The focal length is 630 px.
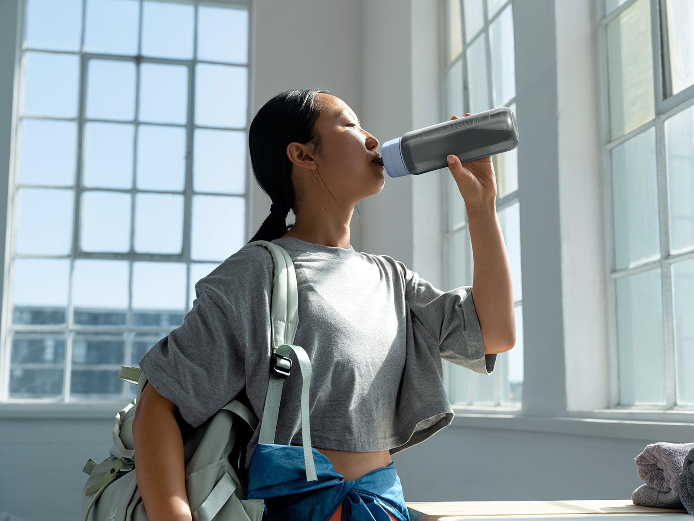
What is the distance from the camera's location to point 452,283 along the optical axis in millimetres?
2676

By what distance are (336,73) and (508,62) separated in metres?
1.52

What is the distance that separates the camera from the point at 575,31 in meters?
1.72

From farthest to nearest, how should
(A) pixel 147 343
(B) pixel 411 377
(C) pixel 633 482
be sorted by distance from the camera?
(A) pixel 147 343 → (C) pixel 633 482 → (B) pixel 411 377

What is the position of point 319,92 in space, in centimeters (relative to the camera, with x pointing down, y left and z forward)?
(-26, 4, 96)

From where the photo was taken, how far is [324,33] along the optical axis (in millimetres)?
3566

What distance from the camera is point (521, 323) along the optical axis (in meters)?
1.97

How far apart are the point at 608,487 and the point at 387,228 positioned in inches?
71.9

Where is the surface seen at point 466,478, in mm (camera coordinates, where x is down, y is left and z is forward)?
(739, -406, 2143)

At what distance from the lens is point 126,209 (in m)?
3.45

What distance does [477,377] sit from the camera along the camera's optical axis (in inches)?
93.7

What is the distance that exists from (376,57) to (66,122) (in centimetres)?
173

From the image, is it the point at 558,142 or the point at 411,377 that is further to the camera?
the point at 558,142

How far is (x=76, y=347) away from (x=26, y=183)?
91 centimetres

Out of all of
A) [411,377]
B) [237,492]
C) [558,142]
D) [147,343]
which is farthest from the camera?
[147,343]

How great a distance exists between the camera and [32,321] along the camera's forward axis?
3.26 m

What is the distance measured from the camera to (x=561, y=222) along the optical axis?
1.64 m

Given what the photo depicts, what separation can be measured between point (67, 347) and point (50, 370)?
14 centimetres

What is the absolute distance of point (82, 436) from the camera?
3.05 metres

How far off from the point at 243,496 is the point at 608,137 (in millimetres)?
1394

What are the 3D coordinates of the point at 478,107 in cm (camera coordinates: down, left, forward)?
(-60, -51, 247)

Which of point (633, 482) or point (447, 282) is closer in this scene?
point (633, 482)

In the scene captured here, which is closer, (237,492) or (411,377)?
(237,492)
